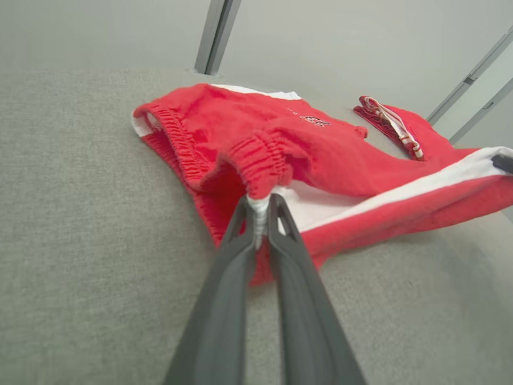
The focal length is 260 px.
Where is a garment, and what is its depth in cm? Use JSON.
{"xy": [212, 130], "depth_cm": 20.6}
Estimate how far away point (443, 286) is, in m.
0.259
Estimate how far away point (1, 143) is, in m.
0.169
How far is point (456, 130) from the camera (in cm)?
115.9
